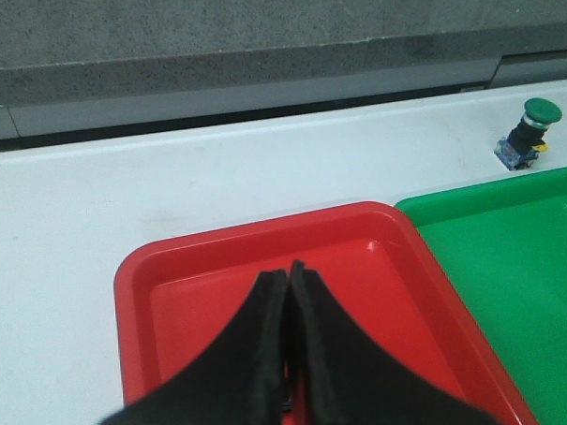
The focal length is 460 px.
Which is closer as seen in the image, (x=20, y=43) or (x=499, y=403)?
(x=499, y=403)

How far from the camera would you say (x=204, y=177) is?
1.584 ft

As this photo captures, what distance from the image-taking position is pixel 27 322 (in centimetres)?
36.6

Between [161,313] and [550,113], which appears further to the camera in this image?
[550,113]

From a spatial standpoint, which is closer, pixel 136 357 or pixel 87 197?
pixel 136 357

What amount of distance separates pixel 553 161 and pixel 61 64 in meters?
0.540

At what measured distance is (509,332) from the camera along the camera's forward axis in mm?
393

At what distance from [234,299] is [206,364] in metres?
0.322

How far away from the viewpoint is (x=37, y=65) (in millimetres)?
421

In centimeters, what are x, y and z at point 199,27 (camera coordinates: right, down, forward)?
(-9.0, -19.8, 48.8)

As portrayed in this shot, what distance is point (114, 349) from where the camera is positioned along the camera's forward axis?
35.8cm

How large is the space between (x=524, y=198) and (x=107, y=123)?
456 millimetres

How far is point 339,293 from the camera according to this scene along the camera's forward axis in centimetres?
40.3

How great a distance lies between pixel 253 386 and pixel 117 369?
0.316m

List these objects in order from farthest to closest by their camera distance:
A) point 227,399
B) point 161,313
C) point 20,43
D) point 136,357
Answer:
point 20,43
point 161,313
point 136,357
point 227,399

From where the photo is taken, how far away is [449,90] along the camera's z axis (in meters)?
0.620

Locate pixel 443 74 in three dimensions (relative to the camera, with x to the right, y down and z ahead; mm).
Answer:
(206, -178, 587)

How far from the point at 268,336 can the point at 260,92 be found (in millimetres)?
461

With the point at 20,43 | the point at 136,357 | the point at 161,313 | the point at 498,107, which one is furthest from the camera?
the point at 498,107

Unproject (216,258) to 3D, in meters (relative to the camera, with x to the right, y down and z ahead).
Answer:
(-0.059, 0.040, 0.401)

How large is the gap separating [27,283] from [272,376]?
0.378 meters

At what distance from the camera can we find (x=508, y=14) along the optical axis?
1.855 ft

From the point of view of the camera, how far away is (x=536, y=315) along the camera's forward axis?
406mm
